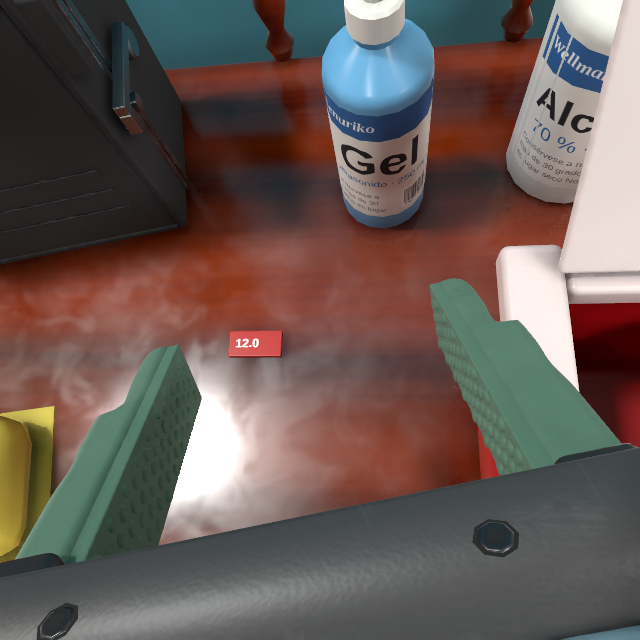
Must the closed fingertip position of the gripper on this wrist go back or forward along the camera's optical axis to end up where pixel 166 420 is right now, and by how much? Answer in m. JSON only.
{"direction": "back", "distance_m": 0.023}

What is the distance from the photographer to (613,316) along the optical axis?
0.791 feet

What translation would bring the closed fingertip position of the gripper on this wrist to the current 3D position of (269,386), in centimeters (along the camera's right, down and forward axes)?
(-3.0, 3.6, 18.7)

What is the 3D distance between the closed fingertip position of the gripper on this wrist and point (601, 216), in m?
0.102

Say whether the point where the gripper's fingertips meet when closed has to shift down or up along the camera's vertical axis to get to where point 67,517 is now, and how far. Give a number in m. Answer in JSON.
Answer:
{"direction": "down", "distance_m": 0.029}

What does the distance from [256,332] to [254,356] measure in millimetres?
16

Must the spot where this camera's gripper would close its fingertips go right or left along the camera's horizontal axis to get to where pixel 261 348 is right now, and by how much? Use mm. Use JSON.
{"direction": "left", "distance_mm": 36}

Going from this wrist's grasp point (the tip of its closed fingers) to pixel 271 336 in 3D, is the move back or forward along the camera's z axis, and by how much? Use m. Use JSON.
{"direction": "forward", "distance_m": 0.193}

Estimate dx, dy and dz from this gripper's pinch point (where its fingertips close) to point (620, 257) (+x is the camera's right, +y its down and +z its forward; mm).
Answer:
(104, -28, 24)

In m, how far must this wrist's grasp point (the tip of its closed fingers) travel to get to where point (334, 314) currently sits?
0.197

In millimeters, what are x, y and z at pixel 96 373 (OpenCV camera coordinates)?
(-154, 37, 359)

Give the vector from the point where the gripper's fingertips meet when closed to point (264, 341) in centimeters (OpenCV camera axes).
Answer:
(-3.4, 0.7, 19.3)

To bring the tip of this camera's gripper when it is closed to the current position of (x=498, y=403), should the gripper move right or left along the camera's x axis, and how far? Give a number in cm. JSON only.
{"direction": "right", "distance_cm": 3.5}

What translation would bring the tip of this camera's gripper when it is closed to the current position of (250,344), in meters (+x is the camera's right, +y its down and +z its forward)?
(-0.043, 0.009, 0.193)

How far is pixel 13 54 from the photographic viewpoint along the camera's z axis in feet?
0.747

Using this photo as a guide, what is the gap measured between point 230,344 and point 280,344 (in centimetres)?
3.4

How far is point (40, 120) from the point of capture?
26.5 cm

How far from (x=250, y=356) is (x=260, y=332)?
0.017m

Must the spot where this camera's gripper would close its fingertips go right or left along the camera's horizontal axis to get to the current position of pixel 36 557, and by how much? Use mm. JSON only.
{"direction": "left", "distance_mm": 42}

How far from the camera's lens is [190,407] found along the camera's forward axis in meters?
0.146
